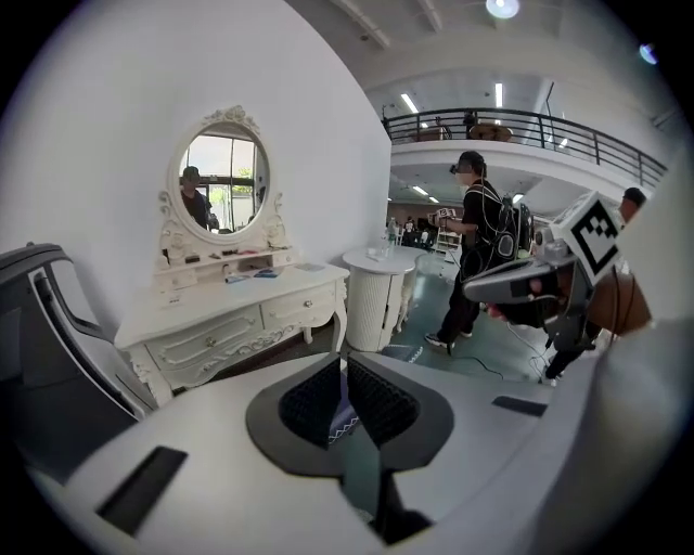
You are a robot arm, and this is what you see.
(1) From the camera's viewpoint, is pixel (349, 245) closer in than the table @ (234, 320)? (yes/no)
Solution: No.
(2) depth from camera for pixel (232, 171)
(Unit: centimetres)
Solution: 65.4
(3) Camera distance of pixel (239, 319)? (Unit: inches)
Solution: 19.6
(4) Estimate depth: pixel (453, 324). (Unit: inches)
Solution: 48.6
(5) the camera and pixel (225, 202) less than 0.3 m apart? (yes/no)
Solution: No.
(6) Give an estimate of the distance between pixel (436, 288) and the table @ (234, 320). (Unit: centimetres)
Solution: 301.4
